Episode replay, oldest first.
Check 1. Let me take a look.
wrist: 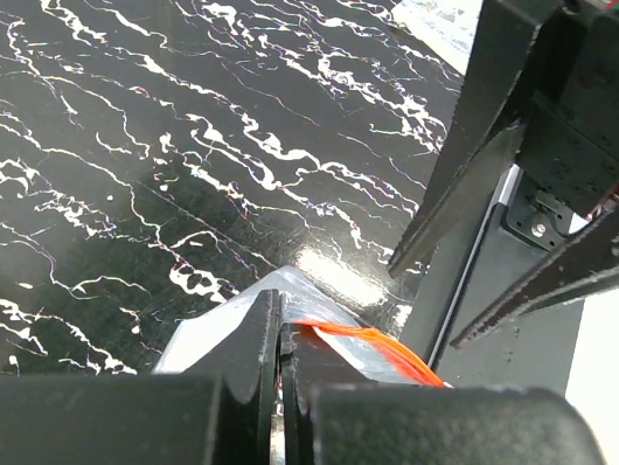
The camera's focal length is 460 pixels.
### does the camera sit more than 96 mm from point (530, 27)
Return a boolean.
true

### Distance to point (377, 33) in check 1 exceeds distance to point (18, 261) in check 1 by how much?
about 238 mm

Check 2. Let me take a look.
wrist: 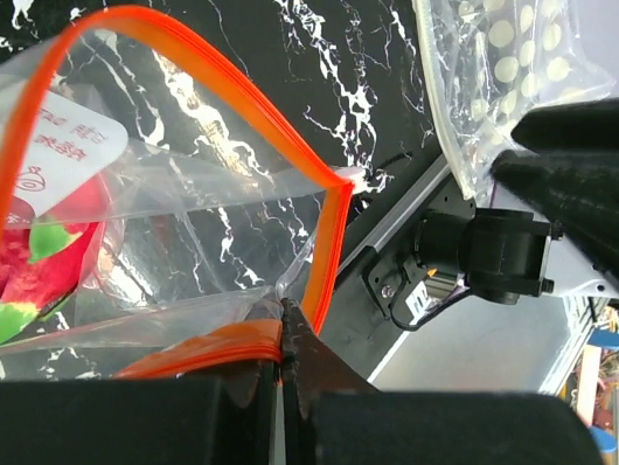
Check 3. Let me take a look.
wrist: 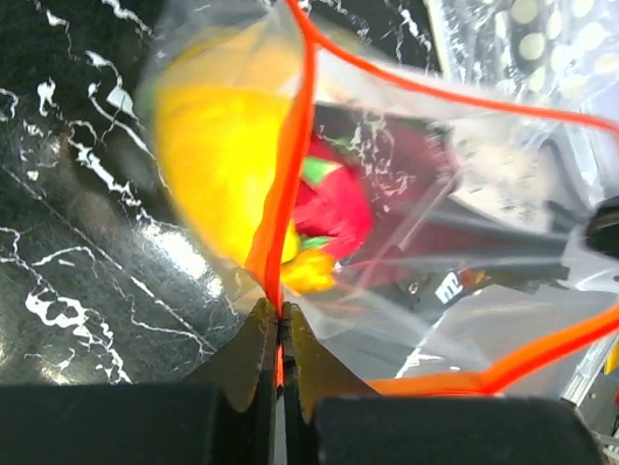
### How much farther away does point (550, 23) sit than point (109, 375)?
about 185 mm

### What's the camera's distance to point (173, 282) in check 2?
about 349 mm

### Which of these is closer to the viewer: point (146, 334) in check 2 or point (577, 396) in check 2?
point (146, 334) in check 2

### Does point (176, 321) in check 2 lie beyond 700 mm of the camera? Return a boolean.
false

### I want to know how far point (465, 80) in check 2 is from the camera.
about 534 mm

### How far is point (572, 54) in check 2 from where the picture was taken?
about 578 mm

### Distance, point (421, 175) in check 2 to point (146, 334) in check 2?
about 346 mm

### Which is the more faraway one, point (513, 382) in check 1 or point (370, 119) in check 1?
point (370, 119) in check 1

